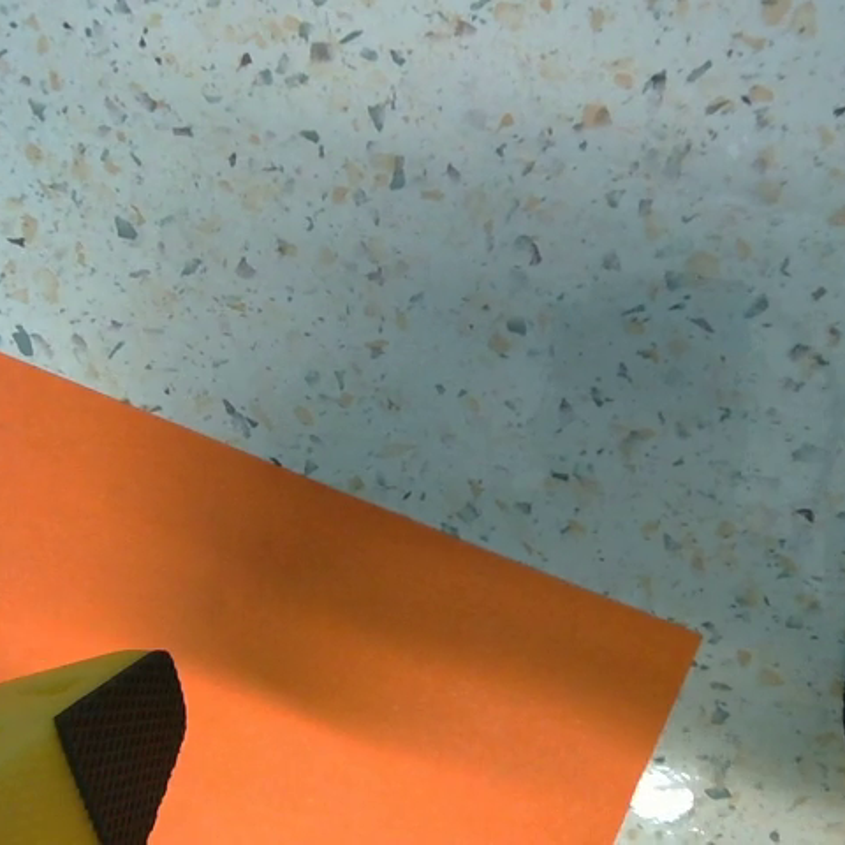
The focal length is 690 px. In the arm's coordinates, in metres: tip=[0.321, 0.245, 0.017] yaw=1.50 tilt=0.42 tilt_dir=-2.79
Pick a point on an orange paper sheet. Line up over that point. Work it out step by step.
Orange paper sheet: at (398, 685)
Spot straight below the gripper: (521, 658)
Gap right in the image ≈ -0.020 m
Gap up in the image ≈ -0.006 m
Image right, in the arm's axes = (cos(yaw), sin(yaw)) = (cos(1.50), sin(1.50)) = (0.071, 0.997)
Image up, in the arm's axes = (-sin(yaw), cos(yaw)) = (-0.997, 0.071)
Move = gap right × image right + gap up × image up = -0.020 × (0.071, 0.997) + (-0.006) × (-0.997, 0.071) = (0.005, -0.020) m
New position = tip + move = (0.321, 0.245) + (0.005, -0.020) = (0.326, 0.225) m
Length of the move = √(0.005² + (-0.020)²) = 0.021 m
Lined up already (within 0.02 m)? 0.021 ≥ 0.02, so no
